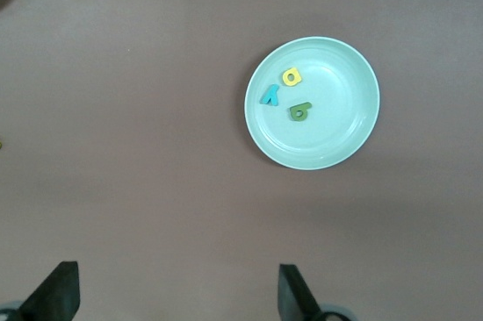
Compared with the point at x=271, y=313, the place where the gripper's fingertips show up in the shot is higher.
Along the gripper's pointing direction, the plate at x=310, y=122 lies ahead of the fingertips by 15 inches.
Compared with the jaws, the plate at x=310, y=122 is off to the right.
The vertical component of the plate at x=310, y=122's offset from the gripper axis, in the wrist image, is 2 inches up.
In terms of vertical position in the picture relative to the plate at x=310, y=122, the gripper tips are further down.
